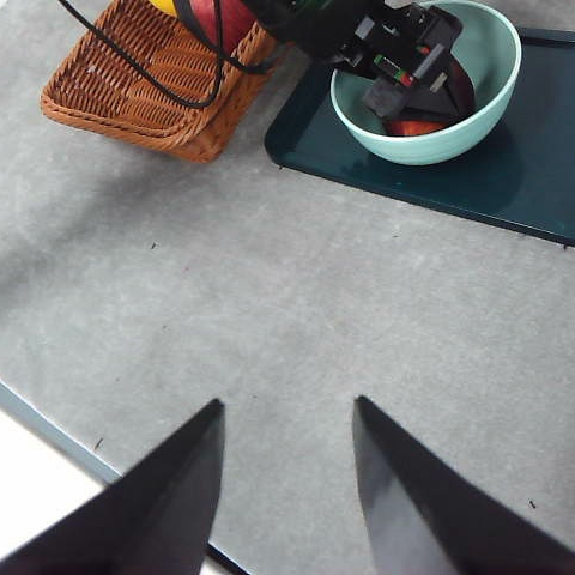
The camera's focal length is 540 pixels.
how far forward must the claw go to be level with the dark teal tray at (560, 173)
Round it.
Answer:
around 24 centimeters
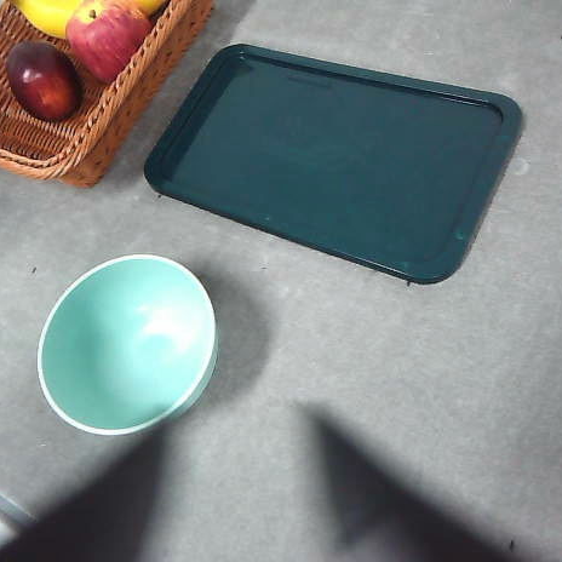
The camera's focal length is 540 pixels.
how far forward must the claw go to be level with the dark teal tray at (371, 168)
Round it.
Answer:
around 31 centimeters
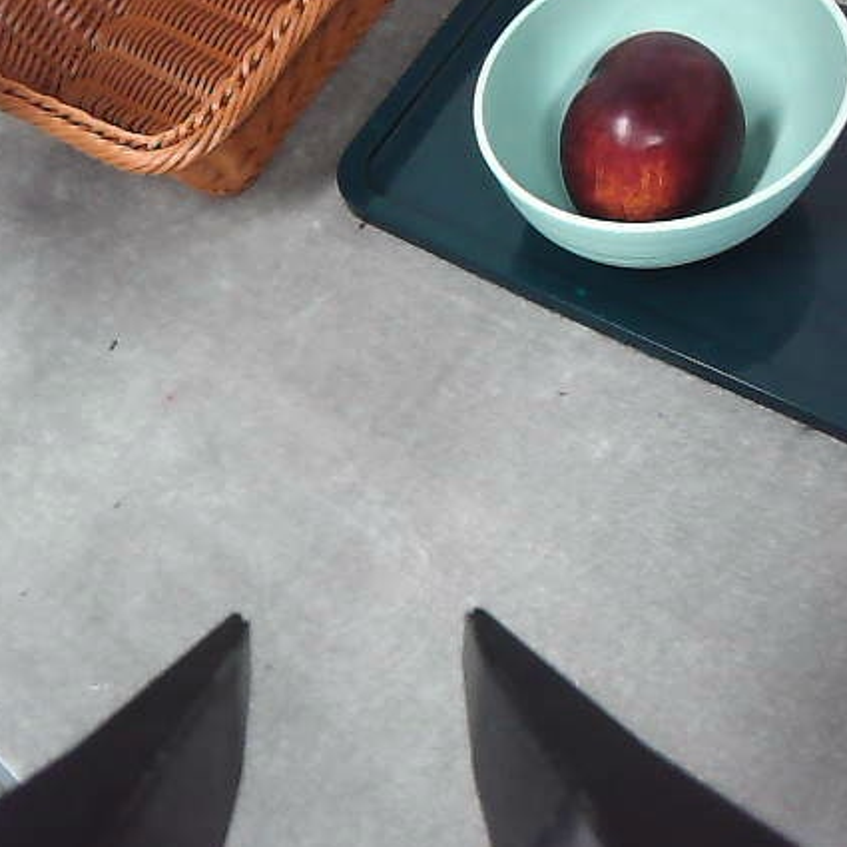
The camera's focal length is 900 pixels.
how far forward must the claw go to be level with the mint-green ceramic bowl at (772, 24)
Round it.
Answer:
around 24 centimeters
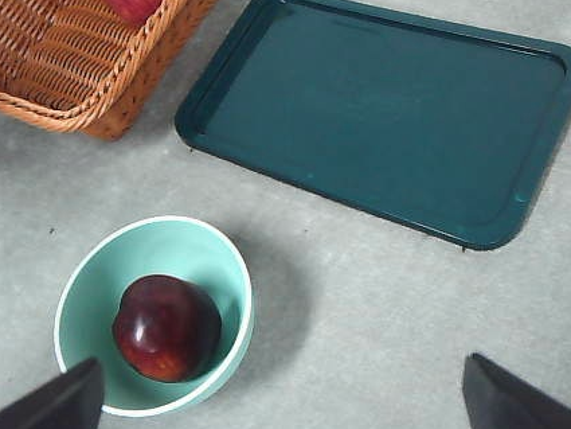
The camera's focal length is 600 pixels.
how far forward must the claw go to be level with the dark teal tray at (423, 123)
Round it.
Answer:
around 31 centimeters
